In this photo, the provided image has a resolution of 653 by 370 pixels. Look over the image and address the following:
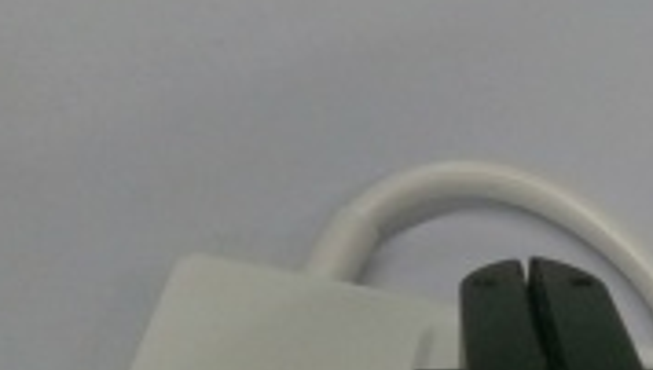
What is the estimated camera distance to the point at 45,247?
16.7cm

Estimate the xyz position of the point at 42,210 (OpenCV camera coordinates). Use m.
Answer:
(-0.057, 0.006, 0.173)

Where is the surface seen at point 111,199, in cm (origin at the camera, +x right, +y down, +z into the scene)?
(-4.3, 0.4, 17.2)

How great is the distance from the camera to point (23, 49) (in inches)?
7.81

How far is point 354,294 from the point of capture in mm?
127

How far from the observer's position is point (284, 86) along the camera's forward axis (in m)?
0.186

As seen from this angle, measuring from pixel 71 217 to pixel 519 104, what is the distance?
0.320ft

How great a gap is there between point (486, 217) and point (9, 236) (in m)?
0.096

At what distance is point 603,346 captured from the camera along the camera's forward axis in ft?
0.265

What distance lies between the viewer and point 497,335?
0.086 m

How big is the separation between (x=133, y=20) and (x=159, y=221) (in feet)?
0.189

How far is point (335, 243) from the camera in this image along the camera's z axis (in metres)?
0.149

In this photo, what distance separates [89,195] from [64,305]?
25 mm

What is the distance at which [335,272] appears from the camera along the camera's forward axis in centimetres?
14.7

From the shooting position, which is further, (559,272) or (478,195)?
(478,195)

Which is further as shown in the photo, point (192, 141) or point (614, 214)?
point (192, 141)

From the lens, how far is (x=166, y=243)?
0.541 feet

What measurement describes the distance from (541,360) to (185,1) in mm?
148

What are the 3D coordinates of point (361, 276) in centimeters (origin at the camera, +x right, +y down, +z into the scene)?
(0.7, 1.8, 15.6)

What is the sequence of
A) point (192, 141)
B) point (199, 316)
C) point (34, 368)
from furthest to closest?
point (192, 141) → point (34, 368) → point (199, 316)

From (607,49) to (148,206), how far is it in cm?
10.9

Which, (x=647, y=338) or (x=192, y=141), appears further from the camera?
(x=192, y=141)

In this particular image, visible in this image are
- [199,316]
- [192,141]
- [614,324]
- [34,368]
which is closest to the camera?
[614,324]
